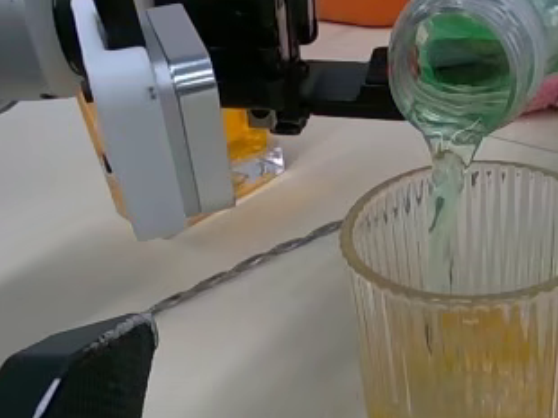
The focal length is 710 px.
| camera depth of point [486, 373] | 165 millimeters. |
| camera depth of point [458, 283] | 214 millimeters. |
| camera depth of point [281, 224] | 376 millimeters. |
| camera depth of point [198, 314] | 320 millimeters. |
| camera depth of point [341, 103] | 236 millimeters. |
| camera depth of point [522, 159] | 390 millimeters. |
